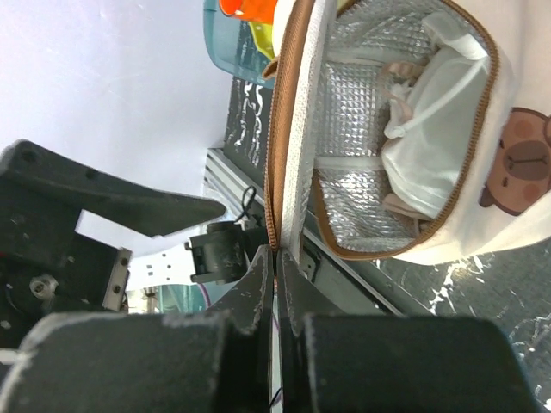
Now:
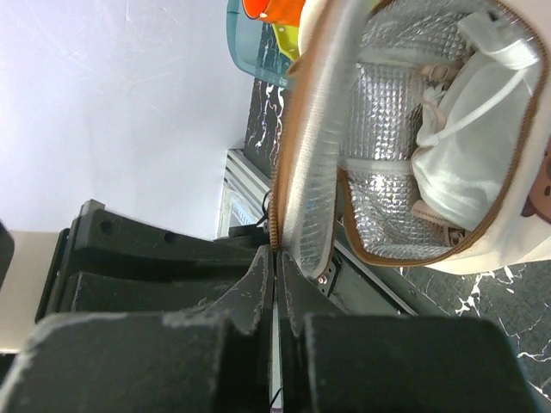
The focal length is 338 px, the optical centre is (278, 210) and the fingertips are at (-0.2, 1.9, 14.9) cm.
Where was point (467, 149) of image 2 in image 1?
[434, 140]
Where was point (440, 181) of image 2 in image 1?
[409, 172]
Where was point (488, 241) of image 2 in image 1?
[449, 231]
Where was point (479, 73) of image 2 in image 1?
[443, 68]
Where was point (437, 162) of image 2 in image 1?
[406, 154]
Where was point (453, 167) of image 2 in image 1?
[421, 158]
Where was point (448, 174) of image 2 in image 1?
[417, 165]
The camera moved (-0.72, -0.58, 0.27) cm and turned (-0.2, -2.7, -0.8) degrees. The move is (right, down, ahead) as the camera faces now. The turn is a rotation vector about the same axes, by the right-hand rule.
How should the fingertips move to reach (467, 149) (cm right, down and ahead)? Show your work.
In image 1: (434, 140)
Lens distortion: small, but the point shifts too little to triangulate reliably
Depth by eye: about 22.2 cm
Right of the camera = (x - centre x) * depth / focal length = (467 - 278) * 22.2 / 338 = 12.4 cm
Down from the camera = (y - centre y) * depth / focal length = (149 - 210) * 22.2 / 338 = -4.0 cm
Offset = (right, down, depth) - fingertips = (12.4, -4.0, 22.2) - (-0.2, 1.9, 14.9) = (12.6, -5.9, 7.3) cm
Would the fingertips close on that exact spot? no
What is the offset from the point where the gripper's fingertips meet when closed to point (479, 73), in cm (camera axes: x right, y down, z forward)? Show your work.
In image 1: (443, 68)
Lens distortion: small, but the point shifts too little to triangulate reliably
Depth by eye: about 21.5 cm
Right of the camera: about 13.0 cm
Down from the camera: about -8.8 cm
Offset = (right, down, depth) - fingertips = (13.0, -8.8, 21.5) - (-0.2, 1.9, 14.9) = (13.2, -10.7, 6.6) cm
Would the fingertips close on that exact spot? no
